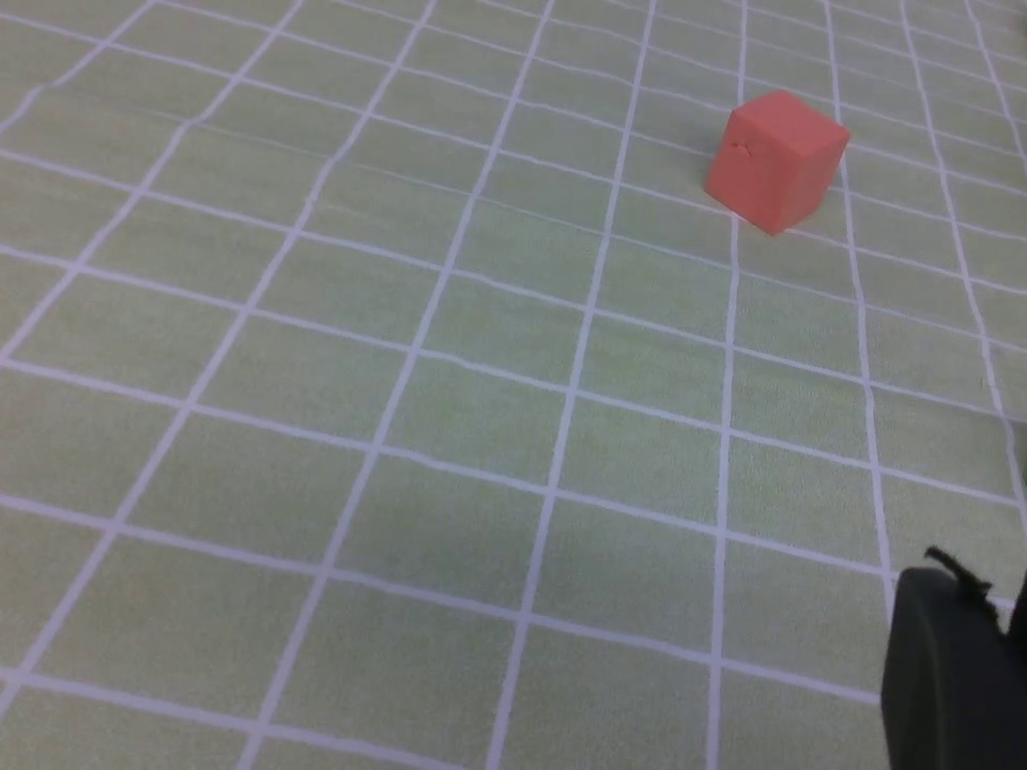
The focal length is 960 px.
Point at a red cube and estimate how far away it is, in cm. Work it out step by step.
Position in the image: (777, 158)
Edge pixels: (741, 216), (808, 105)
Apparent span = √((808 - 741)² + (216 - 105)²) = 130 px
Actual span ≈ 4.9 cm
Depth = focal length × actual span / apparent span = 960 × 4.9 / 130 = 36.2 cm
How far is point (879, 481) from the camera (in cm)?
29.2
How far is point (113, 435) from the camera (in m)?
0.238
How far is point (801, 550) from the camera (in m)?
0.266
